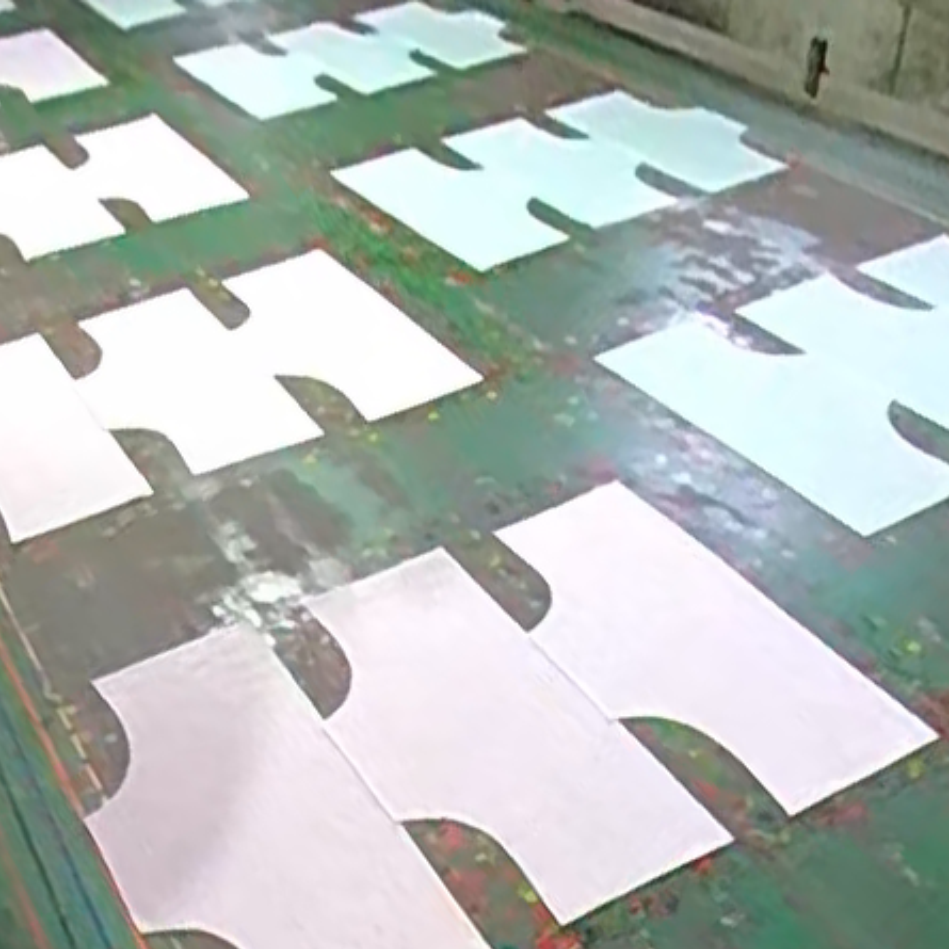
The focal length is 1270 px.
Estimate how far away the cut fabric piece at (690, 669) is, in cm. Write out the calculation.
Edge pixels: (520, 520), (850, 786)
Actual size: about 27.4 cm
Size in pixels = sqrt((850 - 520)^2 + (786 - 520)^2) = 424 px
Depth = focal length * actual size / size in pixels = 1270 * 27.4 / 424 = 82.1 cm
